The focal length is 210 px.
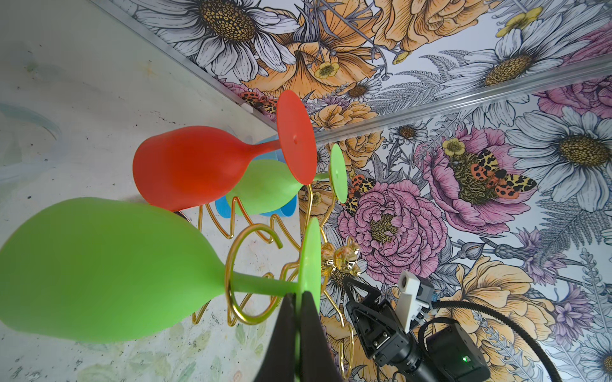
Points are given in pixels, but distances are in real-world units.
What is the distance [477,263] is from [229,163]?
0.79 meters

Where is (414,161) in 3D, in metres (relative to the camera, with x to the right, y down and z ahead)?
(0.412, -0.074, 0.762)

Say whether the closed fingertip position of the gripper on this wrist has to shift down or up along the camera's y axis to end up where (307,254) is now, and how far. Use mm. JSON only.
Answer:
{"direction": "up", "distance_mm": 19}

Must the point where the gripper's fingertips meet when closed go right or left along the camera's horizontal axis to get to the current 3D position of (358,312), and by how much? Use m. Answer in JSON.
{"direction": "right", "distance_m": 0.101}

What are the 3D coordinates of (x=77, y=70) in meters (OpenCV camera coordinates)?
(-0.308, -0.149, 0.300)

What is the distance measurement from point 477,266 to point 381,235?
27.9 cm

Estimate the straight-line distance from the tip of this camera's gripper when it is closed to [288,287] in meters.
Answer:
0.009

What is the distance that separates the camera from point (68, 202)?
10.4 cm

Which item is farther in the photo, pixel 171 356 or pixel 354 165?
pixel 354 165

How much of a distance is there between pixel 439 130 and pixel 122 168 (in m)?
0.87

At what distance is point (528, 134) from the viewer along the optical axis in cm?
63.3

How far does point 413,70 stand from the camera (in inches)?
22.91

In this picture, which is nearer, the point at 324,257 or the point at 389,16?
the point at 324,257

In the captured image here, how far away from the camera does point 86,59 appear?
0.31m

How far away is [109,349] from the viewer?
11.45 inches

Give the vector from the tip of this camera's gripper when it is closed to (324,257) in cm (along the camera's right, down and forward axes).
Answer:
(2.6, 1.6, 11.6)

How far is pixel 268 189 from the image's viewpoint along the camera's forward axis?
0.30 meters

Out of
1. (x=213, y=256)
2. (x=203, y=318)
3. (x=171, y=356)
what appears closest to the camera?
(x=213, y=256)

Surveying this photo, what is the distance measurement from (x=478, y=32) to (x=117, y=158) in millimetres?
748

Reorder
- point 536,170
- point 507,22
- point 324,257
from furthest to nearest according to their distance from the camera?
point 536,170 → point 507,22 → point 324,257

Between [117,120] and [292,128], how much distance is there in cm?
32.2

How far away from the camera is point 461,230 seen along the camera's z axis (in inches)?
26.62

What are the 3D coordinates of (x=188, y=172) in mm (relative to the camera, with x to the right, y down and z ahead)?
(-104, -10, 204)

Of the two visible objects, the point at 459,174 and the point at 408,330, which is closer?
the point at 408,330

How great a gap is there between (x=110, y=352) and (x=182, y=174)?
0.28 m

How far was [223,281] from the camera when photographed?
104mm

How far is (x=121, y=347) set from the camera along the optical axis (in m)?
0.30
